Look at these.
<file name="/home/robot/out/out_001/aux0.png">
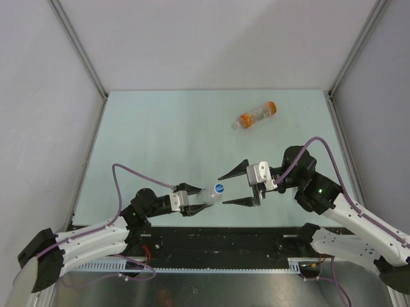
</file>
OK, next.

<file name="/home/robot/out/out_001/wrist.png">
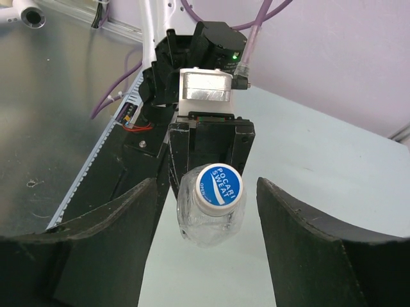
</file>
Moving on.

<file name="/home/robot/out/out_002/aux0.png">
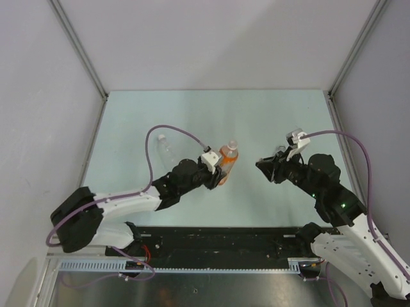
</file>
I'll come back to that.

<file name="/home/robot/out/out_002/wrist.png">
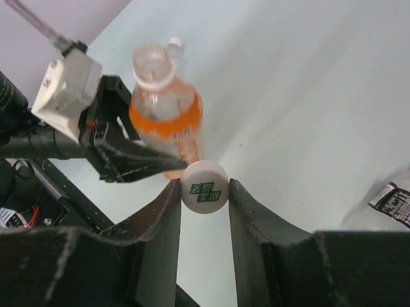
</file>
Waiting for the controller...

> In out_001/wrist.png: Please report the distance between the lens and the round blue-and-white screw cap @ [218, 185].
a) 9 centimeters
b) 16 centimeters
b
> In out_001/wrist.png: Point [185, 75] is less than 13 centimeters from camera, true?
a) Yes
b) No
b
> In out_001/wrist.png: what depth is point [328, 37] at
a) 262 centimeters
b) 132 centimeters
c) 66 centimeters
c
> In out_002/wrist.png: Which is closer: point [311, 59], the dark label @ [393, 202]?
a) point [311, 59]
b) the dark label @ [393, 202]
b
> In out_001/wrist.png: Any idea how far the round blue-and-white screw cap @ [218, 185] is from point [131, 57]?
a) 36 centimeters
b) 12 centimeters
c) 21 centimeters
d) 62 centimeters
d
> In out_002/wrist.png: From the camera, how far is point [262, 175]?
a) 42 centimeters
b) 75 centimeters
a
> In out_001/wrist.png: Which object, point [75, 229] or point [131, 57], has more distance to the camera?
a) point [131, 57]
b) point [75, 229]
a
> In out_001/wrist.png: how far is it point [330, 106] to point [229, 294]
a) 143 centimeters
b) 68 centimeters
b
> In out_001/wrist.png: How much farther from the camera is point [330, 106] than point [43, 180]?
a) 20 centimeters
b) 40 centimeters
b
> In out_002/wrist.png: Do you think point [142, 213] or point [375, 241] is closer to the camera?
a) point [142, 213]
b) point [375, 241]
b
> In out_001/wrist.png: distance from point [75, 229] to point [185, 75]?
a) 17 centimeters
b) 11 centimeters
a
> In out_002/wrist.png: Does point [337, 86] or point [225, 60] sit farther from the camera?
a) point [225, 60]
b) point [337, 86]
a
